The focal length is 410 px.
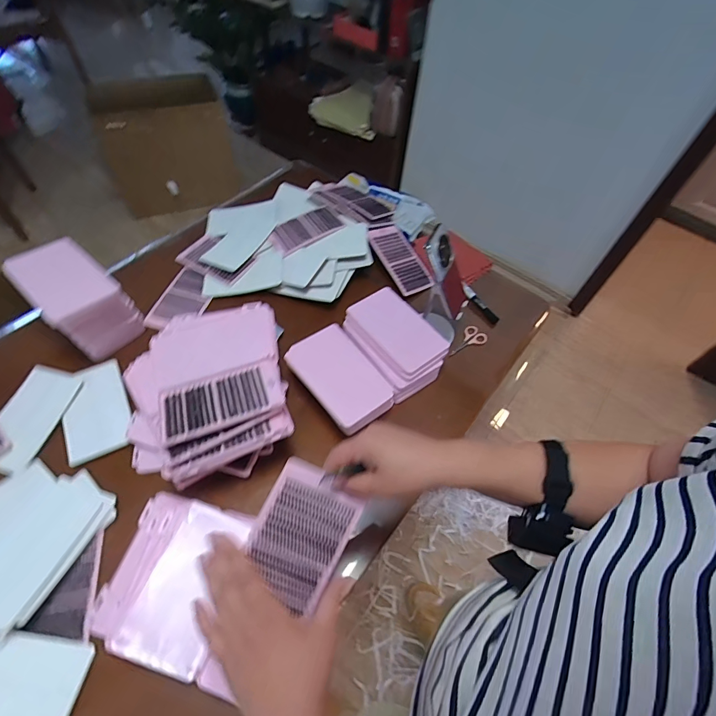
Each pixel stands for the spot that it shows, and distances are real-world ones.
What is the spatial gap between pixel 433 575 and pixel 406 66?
201.7 cm

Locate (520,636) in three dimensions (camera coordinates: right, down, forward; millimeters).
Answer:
(125, 214, 314)

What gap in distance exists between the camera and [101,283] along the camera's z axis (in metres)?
0.701

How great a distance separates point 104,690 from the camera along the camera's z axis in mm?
526

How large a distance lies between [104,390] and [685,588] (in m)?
0.809

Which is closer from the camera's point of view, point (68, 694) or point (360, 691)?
point (68, 694)

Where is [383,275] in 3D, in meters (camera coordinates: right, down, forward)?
(0.057, -0.183, 0.906)

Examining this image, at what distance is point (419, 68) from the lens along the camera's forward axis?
1.712 m

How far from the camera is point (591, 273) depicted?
1.892m

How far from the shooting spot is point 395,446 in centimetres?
43.5

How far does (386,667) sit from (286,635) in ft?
3.539

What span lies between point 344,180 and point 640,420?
164.1 cm

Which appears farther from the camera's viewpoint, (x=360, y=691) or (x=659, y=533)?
(x=360, y=691)

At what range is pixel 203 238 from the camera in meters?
0.980

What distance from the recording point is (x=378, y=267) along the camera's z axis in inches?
35.61

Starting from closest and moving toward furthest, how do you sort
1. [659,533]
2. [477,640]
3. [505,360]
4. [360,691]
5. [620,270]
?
[659,533], [477,640], [360,691], [505,360], [620,270]

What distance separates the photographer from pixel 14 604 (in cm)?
53.2

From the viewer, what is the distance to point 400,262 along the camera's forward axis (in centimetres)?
93.0

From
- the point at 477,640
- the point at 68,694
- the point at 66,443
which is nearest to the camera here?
the point at 477,640

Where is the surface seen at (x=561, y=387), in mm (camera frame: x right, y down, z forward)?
(896, 128, 1805)

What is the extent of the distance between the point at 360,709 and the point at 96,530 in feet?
3.183

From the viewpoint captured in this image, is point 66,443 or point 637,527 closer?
point 637,527

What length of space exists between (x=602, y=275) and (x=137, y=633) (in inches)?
83.35
